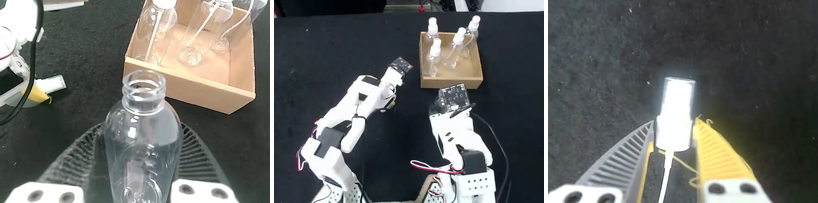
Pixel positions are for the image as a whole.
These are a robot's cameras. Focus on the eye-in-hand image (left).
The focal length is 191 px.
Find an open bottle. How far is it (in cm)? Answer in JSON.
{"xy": [143, 152], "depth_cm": 10.5}
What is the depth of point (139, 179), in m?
0.115
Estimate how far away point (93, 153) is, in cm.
9.9
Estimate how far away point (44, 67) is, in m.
0.262
